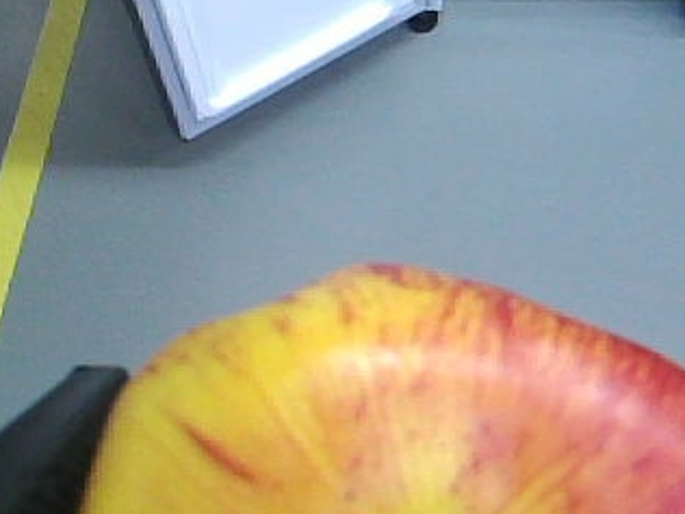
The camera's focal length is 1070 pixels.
How do pixel (57,7) and pixel (653,441) compare, which is closer to the camera? Use a full sentence.
When pixel (57,7) and pixel (653,441) are compared by distance to the camera, the closer is pixel (653,441).
Of the two, pixel (150,363) and pixel (408,133), which one is farther back? Use a full sentence.
Depth comparison of pixel (150,363) and pixel (408,133): the farther is pixel (408,133).
What distance separates pixel (523,3) from the camera? Use a full sentence.
Pixel (523,3) appears at a camera distance of 151 cm.
Could you tell me how far apart pixel (523,3) and pixel (538,81) really are? Use a full sentence.
Measured point to point, pixel (523,3) and pixel (538,81) are 15 cm apart.
Find the depth of pixel (538,81). Use a full sentence.
In camera coordinates, pixel (538,81) has a depth of 144 cm.
Find the distance between pixel (508,172) and the camera. Use a full sentence.
Pixel (508,172) is at a depth of 137 cm.
What distance is there between pixel (653,441) and pixel (150,363)? Use a full sentence.
The distance of pixel (653,441) from pixel (150,363) is about 5 cm.
